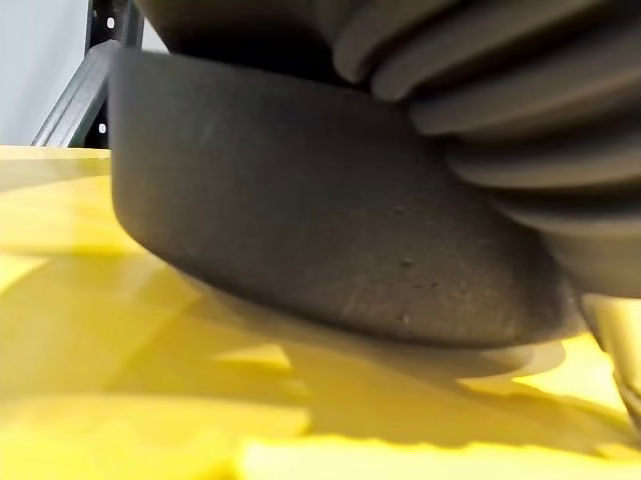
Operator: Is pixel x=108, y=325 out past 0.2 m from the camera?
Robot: no
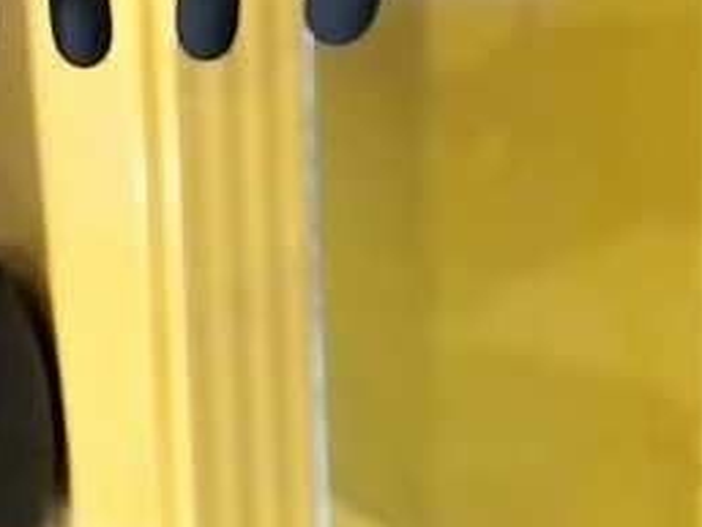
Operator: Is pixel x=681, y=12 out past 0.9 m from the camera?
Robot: no
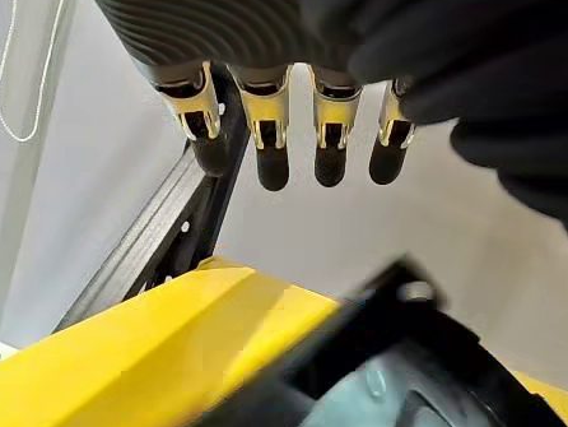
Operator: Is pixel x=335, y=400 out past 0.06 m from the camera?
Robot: yes
